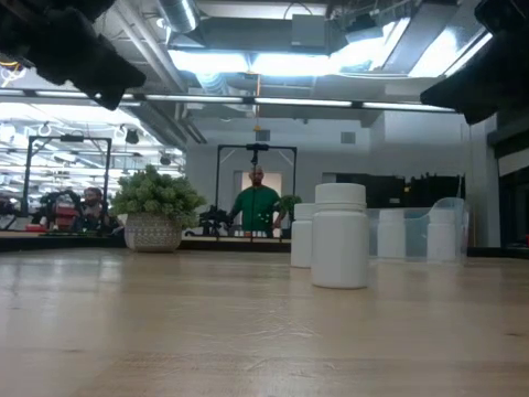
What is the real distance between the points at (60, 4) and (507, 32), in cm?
42.6
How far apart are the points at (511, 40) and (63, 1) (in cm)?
42.2
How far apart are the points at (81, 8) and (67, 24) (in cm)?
5.9
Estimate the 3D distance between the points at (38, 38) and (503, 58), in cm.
39.6
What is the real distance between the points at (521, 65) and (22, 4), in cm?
44.3
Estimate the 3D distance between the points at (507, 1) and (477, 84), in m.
0.08
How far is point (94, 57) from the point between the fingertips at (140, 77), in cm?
4.2
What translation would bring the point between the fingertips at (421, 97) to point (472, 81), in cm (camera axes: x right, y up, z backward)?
4.0, 1.1, 1.5
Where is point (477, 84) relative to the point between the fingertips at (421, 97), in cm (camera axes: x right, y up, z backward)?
4.5, 0.7, 1.6
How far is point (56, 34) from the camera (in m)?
0.31
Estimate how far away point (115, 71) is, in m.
0.33
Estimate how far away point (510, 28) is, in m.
0.34
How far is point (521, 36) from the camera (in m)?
0.32
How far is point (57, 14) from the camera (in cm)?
30.8
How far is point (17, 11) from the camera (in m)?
0.28
